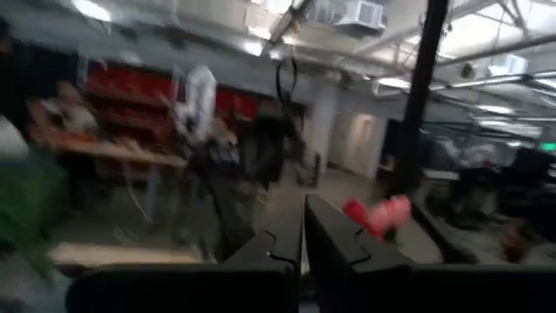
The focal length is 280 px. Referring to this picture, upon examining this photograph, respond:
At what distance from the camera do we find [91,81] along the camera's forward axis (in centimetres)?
356.1

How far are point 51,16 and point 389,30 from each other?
4.719 metres

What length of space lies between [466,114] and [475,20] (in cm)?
165.5

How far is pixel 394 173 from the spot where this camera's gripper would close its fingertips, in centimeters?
61.7

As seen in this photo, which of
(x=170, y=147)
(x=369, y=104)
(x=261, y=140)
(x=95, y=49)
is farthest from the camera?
(x=369, y=104)

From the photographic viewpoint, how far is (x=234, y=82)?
445.5 cm

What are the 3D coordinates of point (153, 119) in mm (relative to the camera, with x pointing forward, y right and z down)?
(3620, -1634, -509)

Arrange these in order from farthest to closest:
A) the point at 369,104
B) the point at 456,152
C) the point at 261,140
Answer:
the point at 369,104, the point at 456,152, the point at 261,140

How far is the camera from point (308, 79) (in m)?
5.211

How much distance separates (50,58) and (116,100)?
1.092 meters

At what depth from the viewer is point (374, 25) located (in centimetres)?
359.6

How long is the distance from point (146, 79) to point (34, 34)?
70.74 inches

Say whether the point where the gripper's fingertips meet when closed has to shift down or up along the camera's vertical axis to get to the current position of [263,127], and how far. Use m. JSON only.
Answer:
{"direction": "up", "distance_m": 0.070}

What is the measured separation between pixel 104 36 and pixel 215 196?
447.3cm

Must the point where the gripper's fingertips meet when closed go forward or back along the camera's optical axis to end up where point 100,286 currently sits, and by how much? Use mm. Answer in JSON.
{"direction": "back", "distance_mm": 75}

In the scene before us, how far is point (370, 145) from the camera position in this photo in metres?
5.379

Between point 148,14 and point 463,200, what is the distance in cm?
541.8

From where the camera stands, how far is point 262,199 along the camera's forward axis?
423.4 cm

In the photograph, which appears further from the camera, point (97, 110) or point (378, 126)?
point (378, 126)

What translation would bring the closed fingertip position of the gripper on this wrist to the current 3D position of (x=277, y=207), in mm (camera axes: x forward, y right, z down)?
(3964, -43, 679)

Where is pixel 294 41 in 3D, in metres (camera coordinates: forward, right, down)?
(4.365, 0.222, -1.830)

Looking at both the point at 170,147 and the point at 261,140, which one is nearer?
the point at 261,140

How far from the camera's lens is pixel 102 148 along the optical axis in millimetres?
2447

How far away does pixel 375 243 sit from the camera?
0.219ft

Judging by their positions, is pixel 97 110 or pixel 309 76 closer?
pixel 97 110

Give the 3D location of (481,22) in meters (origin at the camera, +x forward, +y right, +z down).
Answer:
(3.442, 2.499, -1.692)

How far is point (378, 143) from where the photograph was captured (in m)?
5.362
